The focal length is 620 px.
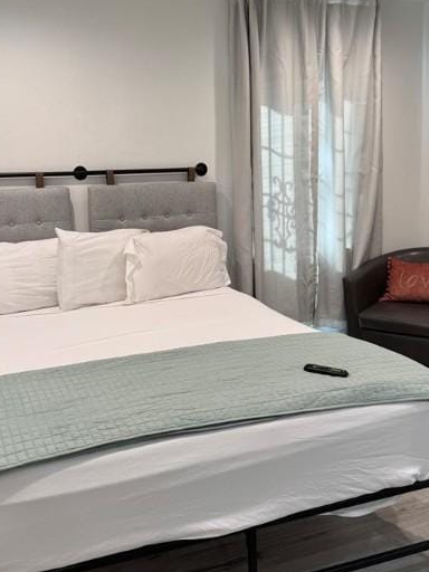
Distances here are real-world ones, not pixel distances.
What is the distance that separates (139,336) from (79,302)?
669mm

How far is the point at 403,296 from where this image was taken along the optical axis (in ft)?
13.8

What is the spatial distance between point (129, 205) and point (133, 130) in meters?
0.48

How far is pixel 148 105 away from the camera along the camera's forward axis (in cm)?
385

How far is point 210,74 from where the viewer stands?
397 cm

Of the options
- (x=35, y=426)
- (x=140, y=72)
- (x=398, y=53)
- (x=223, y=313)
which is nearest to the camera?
(x=35, y=426)

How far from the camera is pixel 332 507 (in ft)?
6.80

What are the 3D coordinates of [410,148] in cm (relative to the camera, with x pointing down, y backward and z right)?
(-102, -465, 145)

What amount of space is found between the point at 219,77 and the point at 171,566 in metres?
2.91

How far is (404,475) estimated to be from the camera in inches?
84.4

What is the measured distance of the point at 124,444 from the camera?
1805 millimetres

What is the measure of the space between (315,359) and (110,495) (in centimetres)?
95

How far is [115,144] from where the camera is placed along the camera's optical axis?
3.81m

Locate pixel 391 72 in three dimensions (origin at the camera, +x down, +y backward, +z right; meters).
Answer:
(-1.53, -4.49, 1.27)

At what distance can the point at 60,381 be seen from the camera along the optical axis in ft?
7.17

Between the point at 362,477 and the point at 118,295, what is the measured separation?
1763mm

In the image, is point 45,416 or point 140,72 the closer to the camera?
point 45,416

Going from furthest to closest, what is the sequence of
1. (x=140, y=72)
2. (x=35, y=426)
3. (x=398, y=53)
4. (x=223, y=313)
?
(x=398, y=53) > (x=140, y=72) > (x=223, y=313) > (x=35, y=426)

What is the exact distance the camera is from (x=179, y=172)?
3.99m

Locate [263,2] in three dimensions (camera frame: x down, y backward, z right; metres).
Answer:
(-1.81, -3.95, 0.31)

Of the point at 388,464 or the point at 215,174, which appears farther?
the point at 215,174

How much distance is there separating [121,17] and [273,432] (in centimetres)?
282

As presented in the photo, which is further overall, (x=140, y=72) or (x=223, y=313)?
(x=140, y=72)
